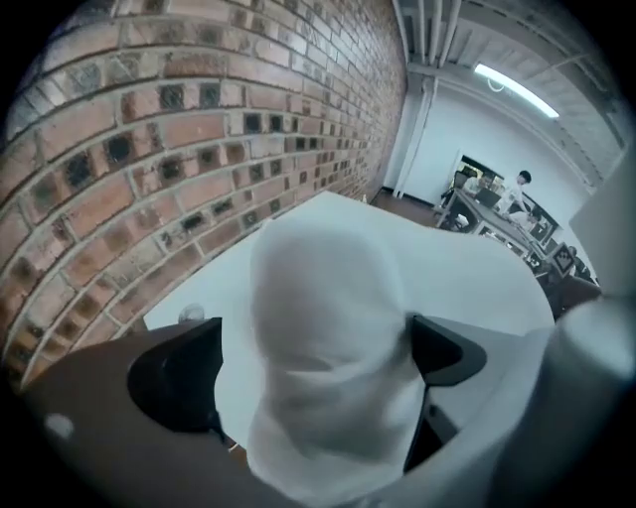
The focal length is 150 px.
Please report the distance between the lens and the surface at (230, 136). Roughly is fine.
23 cm
Please report the distance between the lens and the surface at (412, 183). Roughly is fine.
268 cm
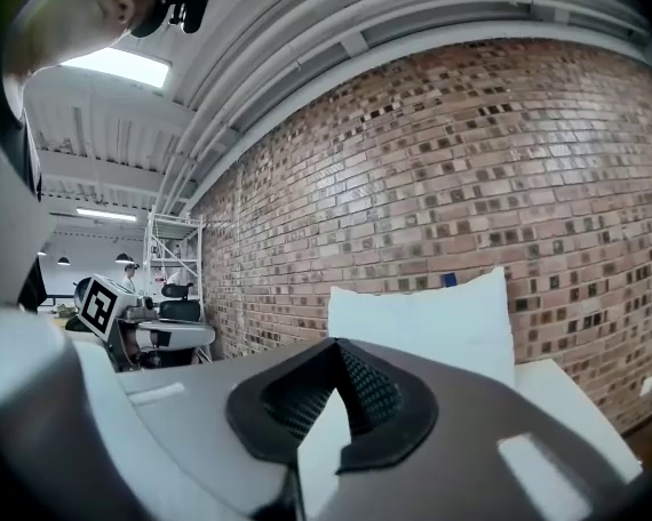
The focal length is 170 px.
Please report the distance between the lens and the surface at (216, 123). Roughly is fine.
115 cm
Please report the distance between the lens and the cushion near (429, 318). Roughly is fine.
45 cm
